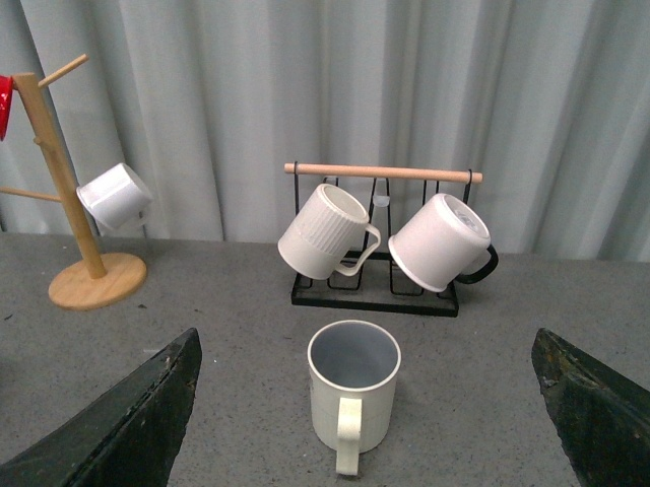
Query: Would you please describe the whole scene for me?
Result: Several mugs are arranged on and around a dark grey surface, with a pale grey curtain behind them. One mug stands upright near the front, two are held on a black rack with a wooden bar, and others hang from a wooden mug tree on the left. Two dark, textured gripper fingers reach in from the lower left and right.
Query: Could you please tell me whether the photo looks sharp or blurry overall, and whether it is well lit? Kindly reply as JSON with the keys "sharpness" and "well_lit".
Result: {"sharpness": "sharp", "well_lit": true}
Query: Would you say the cup near (354, 390) lies more than 20 centimeters from where the camera is? Return a boolean.
Result: True
Query: Depth estimate for point (419, 90), please. Roughly is fine.
Result: Roughly 60 centimeters.
Query: Which object has the greater depth, point (439, 356) or point (61, 253)?
Result: Looks like point (61, 253).
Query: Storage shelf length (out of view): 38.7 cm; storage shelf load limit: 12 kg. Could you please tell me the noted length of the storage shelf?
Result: It is 38.7 cm.
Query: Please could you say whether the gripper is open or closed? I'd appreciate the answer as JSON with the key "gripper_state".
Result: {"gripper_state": "open"}
